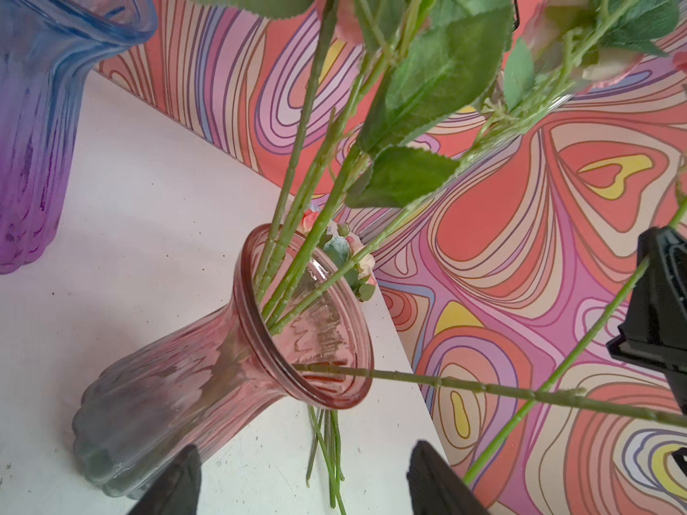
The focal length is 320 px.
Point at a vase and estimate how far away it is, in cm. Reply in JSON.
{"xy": [184, 392], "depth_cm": 19.0}
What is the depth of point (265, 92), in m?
0.592
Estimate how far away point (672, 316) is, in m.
0.230
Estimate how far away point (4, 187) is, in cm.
20.1
